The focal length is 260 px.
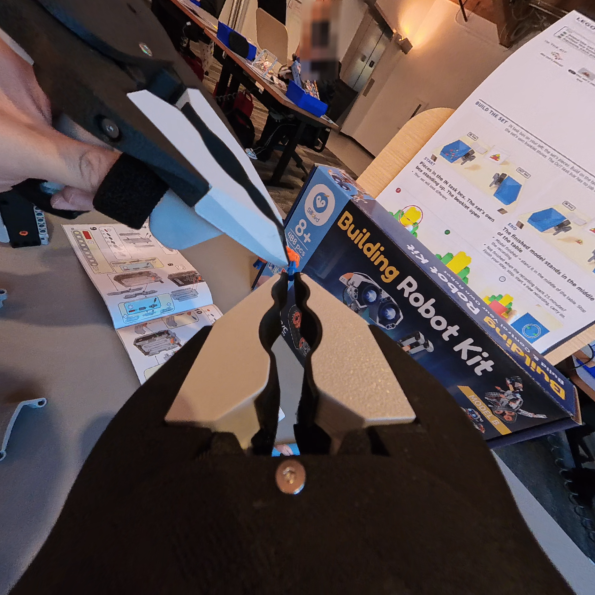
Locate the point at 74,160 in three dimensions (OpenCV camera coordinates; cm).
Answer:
(-9.6, -5.8, 10.9)

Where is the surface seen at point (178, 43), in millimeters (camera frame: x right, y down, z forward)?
(-1326, -2797, 2831)

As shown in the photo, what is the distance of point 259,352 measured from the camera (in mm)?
83

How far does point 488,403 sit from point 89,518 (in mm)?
271

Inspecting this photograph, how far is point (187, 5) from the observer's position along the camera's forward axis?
97.51 inches

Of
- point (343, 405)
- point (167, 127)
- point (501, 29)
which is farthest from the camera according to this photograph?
point (501, 29)

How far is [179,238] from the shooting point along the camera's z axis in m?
0.144

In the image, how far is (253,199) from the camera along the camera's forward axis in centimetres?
14.9

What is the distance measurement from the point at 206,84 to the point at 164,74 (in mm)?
4819

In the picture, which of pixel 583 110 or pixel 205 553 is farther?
pixel 583 110

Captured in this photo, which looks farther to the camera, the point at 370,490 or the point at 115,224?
the point at 115,224

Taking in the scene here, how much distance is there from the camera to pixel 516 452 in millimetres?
1727

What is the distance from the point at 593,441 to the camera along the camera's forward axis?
2.143m

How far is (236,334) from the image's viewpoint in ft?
0.299

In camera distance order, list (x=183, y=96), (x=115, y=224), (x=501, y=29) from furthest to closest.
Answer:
(x=501, y=29), (x=115, y=224), (x=183, y=96)

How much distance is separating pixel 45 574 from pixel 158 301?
1.027 ft

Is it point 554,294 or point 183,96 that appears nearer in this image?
point 183,96

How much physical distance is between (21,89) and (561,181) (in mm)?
454

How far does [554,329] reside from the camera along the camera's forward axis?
0.307 metres

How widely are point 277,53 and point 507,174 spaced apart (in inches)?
98.14

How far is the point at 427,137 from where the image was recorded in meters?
0.342

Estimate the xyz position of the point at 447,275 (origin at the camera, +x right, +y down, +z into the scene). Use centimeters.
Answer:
(14.8, -2.1, 25.6)

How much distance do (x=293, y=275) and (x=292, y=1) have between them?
6.969 metres
